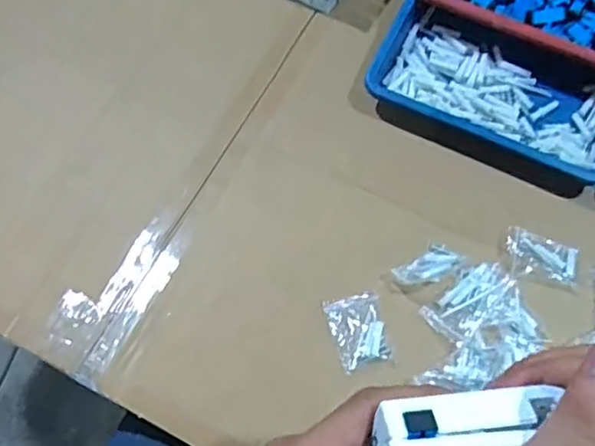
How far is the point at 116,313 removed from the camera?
52.0 cm

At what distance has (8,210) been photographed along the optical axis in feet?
1.874

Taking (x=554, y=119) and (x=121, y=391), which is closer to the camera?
(x=121, y=391)

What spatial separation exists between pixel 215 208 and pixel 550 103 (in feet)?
1.096

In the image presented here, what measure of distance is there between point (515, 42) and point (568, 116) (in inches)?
3.66

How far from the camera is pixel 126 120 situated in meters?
0.598

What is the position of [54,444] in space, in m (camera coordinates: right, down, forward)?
(-0.469, 0.428, 1.152)

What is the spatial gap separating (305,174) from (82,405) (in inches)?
32.58

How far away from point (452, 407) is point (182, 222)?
1.182 ft

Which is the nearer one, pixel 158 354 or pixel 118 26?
pixel 158 354

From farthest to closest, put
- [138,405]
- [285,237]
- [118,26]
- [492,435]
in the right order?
[118,26] > [285,237] > [138,405] > [492,435]

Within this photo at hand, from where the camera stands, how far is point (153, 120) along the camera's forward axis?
0.598 metres

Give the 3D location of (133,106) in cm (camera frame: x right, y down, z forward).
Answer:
(-16.5, -11.7, 60.4)

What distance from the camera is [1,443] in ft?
3.776

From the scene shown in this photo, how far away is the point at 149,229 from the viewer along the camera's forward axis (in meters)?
0.553

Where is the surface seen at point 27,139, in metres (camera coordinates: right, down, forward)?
(-0.269, -0.083, 0.595)

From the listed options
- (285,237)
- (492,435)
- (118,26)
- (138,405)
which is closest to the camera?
(492,435)

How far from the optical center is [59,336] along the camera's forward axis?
1.672ft

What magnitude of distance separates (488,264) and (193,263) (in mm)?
259

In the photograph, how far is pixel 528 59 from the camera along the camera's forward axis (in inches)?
23.17

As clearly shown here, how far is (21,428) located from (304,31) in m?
0.968

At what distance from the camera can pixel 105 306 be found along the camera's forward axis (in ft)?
1.716

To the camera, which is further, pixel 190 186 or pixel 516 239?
pixel 190 186
